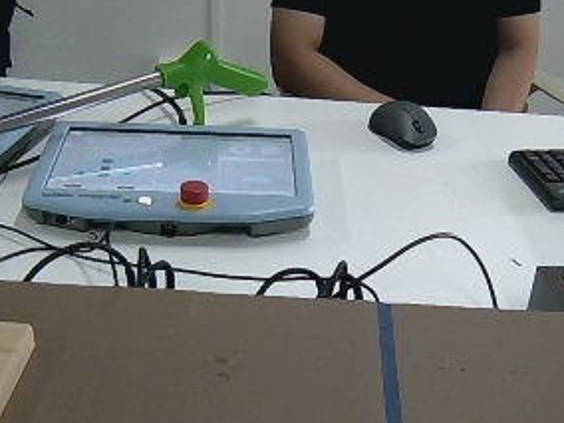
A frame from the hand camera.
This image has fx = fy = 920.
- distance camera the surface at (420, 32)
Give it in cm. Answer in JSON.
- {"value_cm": 166.7}
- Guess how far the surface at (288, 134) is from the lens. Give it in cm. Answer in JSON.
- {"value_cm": 111.9}
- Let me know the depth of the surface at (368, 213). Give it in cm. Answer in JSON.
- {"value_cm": 101.5}
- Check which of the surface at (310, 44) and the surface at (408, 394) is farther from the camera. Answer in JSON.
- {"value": "surface at (310, 44)"}
